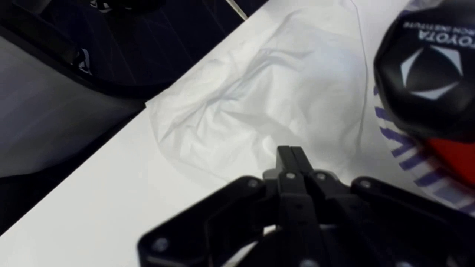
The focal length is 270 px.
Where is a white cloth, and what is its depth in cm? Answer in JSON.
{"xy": [274, 95], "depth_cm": 21.8}
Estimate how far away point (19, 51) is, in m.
0.330
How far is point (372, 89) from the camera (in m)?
0.189
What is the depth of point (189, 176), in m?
0.247
